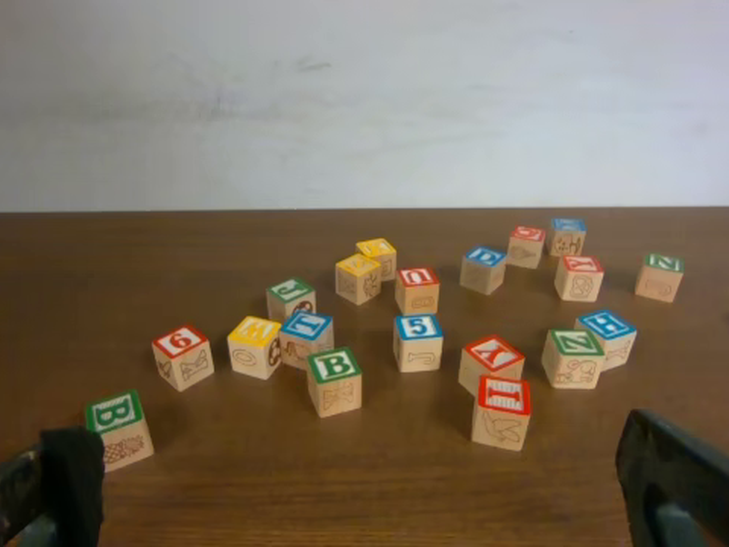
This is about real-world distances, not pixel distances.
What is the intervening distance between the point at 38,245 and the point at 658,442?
24.55 inches

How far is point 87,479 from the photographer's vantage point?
8.2 centimetres

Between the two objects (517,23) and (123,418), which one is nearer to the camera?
(123,418)

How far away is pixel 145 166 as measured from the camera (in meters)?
0.60

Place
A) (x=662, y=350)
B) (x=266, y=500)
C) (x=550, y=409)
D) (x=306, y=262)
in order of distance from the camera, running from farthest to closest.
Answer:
(x=306, y=262) > (x=662, y=350) > (x=550, y=409) > (x=266, y=500)

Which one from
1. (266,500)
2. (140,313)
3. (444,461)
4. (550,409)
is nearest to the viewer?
(266,500)

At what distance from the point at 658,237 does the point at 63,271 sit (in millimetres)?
643

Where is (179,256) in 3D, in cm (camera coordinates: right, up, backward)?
(-19.8, 1.9, -52.0)

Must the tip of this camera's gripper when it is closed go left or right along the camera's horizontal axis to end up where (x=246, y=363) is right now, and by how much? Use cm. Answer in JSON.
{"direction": "left", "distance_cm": 8.1}

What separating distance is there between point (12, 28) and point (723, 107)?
0.80 m

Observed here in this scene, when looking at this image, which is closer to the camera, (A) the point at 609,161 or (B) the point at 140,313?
(B) the point at 140,313

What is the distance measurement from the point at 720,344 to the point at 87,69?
0.67 m

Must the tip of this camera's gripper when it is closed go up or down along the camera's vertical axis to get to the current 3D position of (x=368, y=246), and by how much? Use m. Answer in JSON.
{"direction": "up", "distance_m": 0.059}

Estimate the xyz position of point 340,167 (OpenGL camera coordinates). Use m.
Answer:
(-0.029, 0.129, -0.604)

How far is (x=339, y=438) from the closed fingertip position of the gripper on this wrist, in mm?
229

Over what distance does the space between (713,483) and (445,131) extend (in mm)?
554

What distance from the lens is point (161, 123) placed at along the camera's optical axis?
570 mm

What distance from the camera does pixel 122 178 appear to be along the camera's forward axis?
0.60m

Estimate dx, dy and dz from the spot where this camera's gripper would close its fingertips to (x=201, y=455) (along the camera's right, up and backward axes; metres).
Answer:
(-0.096, -0.078, -0.204)

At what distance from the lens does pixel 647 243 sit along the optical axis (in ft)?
1.80

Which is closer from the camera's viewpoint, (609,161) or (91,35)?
(91,35)

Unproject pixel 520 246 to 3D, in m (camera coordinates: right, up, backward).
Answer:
(0.153, 0.026, -0.493)

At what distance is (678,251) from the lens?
21.02 inches

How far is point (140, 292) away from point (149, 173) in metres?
0.21

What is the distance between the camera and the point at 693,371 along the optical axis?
0.37 m

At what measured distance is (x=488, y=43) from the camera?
0.54 m

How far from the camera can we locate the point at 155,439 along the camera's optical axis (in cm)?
30.7
